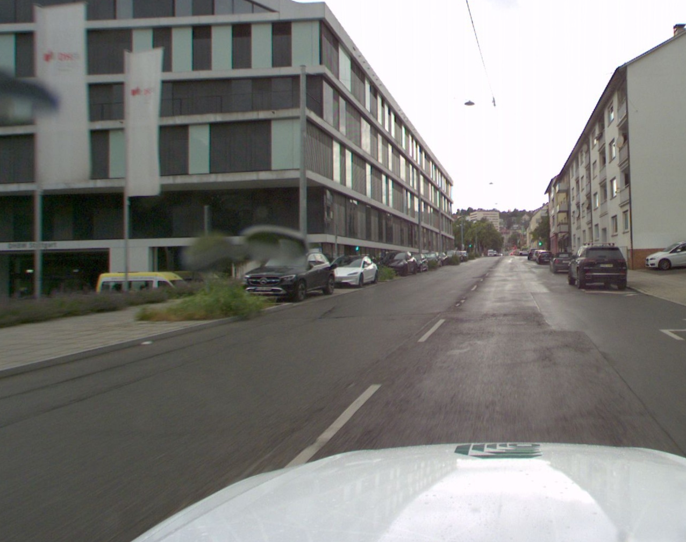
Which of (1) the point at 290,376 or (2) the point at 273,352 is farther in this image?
(2) the point at 273,352

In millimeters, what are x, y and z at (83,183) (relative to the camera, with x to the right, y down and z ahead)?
(-6220, -2247, 15528)

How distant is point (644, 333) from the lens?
905cm

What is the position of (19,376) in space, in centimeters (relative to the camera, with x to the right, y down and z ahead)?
(-430, 143, 902)

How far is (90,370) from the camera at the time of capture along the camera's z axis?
964 centimetres

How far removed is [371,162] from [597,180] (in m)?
19.5

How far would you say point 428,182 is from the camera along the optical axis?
75.3m

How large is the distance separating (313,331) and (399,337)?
8.74 ft

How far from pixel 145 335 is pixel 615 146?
1188 inches

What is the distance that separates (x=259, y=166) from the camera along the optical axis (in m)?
33.4

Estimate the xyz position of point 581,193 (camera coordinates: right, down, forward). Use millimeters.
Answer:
(24828, -7989, 50078)

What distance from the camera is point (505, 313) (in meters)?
13.2

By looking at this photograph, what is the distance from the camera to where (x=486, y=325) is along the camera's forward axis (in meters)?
11.4

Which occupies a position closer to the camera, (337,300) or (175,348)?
(175,348)

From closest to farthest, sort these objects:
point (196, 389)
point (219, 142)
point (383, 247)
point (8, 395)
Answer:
point (196, 389), point (8, 395), point (219, 142), point (383, 247)

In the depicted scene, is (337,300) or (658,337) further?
(337,300)

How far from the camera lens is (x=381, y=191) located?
49282 mm

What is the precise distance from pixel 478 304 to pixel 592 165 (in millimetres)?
34608

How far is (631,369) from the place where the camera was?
255 inches

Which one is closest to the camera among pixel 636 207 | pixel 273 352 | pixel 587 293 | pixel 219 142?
pixel 273 352

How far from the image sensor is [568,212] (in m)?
62.0

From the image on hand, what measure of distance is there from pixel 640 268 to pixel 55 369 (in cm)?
2921

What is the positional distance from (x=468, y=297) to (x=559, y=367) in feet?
37.6
